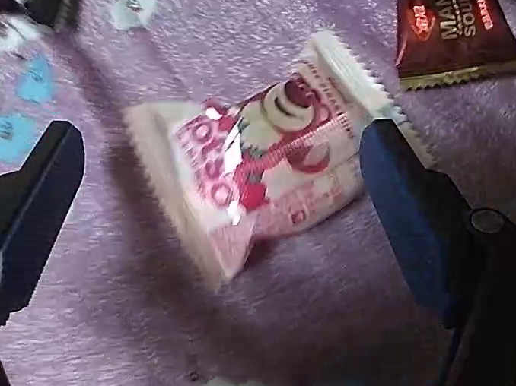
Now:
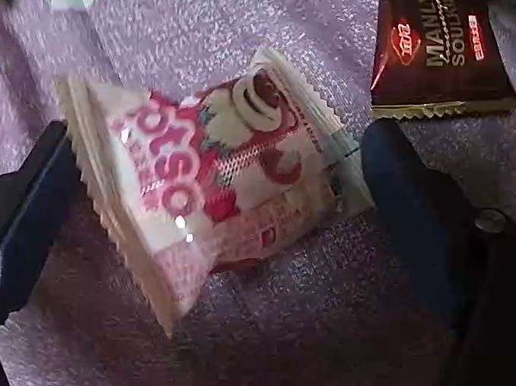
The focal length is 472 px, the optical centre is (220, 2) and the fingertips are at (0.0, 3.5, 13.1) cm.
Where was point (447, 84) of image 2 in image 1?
[463, 53]
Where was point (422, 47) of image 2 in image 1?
[436, 24]
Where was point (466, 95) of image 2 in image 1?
[482, 60]
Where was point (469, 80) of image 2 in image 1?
[482, 47]
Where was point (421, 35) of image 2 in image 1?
[435, 13]
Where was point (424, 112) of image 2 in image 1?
[445, 80]
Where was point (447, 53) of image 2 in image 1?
[460, 26]
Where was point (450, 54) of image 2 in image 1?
[462, 27]
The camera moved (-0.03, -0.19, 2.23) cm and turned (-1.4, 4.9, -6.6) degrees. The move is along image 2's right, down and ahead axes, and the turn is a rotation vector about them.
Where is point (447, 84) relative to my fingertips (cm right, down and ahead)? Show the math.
Same point in image 1: (463, 53)
Lens distortion: too large to triangulate
Depth ≈ 12.1 cm
Right of the camera ≈ 6.4 cm
Down from the camera ≈ 2.3 cm
From the fingertips = (right, down, depth) - fingertips = (6.4, 2.3, 12.1) - (0.0, 3.5, 13.1) = (6.4, -1.2, -1.0) cm
Between the fingers? no
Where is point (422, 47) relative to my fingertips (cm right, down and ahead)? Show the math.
Same point in image 1: (436, 24)
Lens distortion: too large to triangulate
Depth ≈ 12.6 cm
Right of the camera ≈ 5.8 cm
Down from the camera ≈ 1.3 cm
From the fingertips = (right, down, depth) - fingertips = (5.8, 1.3, 12.6) - (0.0, 3.5, 13.1) = (5.8, -2.2, -0.5) cm
Between the fingers? no
